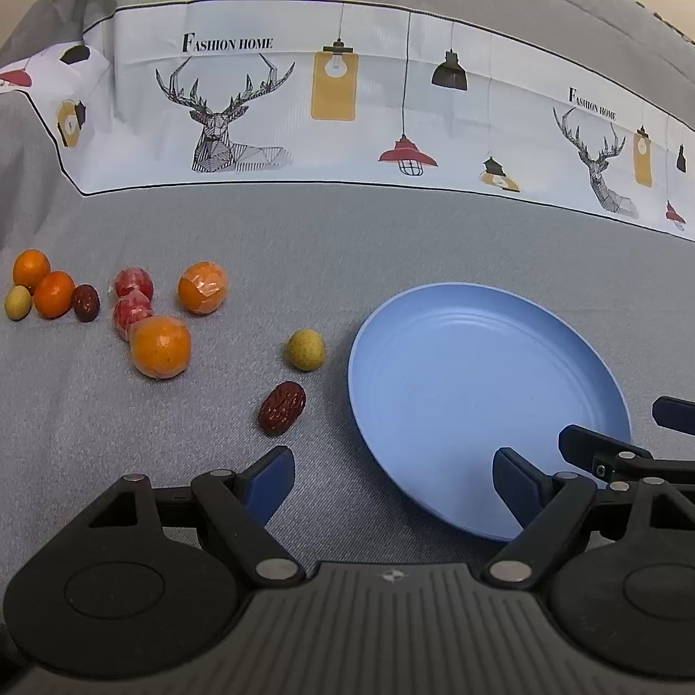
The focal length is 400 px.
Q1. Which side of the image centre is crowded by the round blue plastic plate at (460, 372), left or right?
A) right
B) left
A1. A) right

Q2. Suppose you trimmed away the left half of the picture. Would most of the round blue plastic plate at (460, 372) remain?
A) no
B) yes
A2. B) yes

